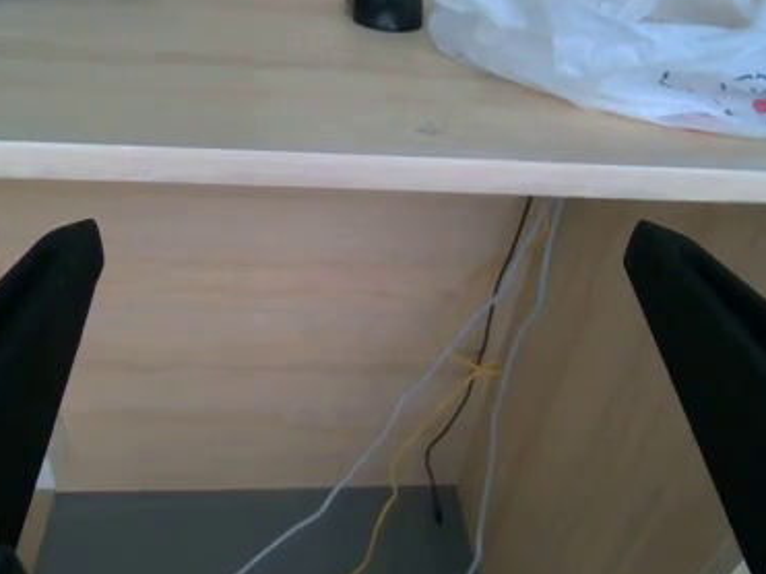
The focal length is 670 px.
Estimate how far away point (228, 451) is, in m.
1.15
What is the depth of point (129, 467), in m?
1.17
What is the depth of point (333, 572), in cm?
109.5
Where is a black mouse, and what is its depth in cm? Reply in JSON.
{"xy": [387, 9], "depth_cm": 45.8}
